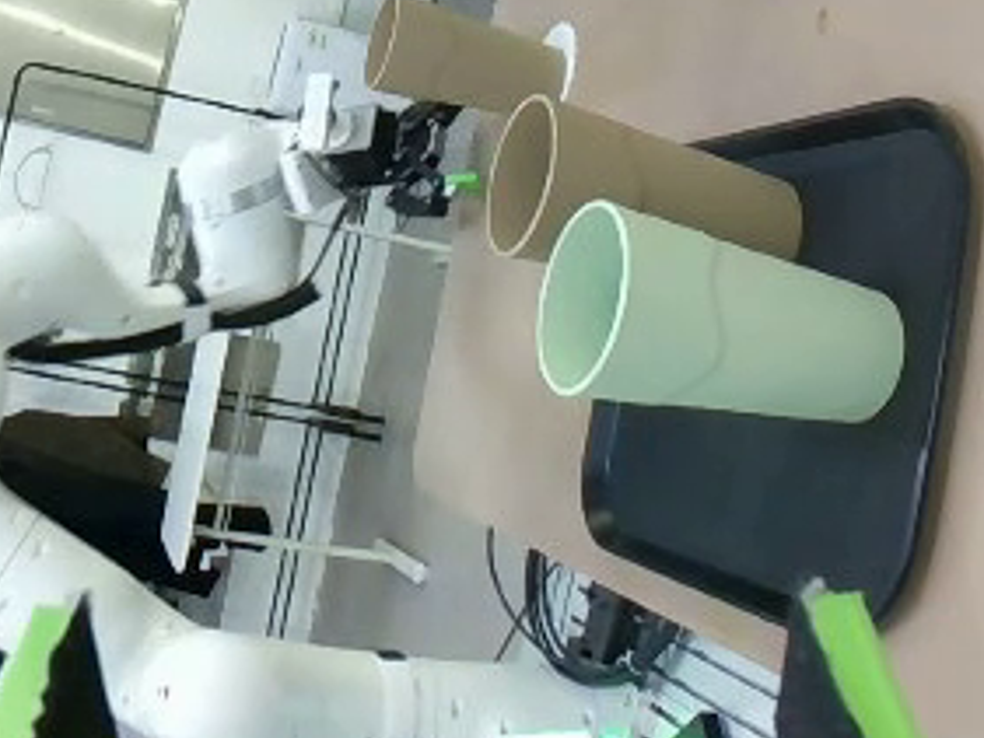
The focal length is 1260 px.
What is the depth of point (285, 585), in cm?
416.2
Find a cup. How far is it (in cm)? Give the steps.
Position in the image: (660, 316)
Edge pixels: (713, 408), (730, 245)
Size in pixels = √((730 - 713)² + (408 - 245)²) = 164 px
Physical size ≈ 7.3 cm
Depth = focal length · physical size / size in pixels = 1260 · 7.3 / 164 = 56.1 cm
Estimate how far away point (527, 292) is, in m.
1.044
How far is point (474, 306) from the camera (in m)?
1.163
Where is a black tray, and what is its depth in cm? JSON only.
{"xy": [744, 508], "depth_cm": 66.6}
